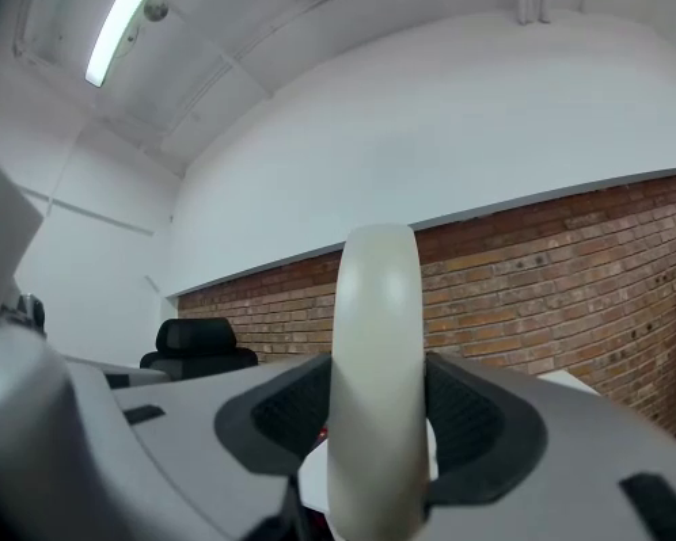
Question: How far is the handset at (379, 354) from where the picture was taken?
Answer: Approx. 9.3 centimetres

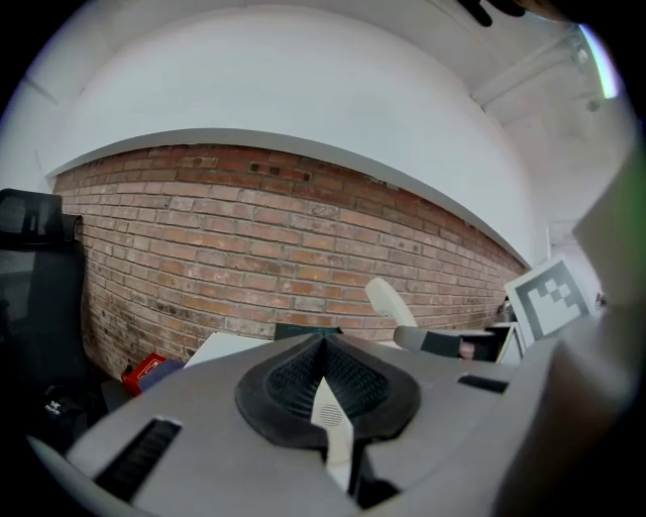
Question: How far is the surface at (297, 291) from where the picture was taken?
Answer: Approx. 53.8 centimetres

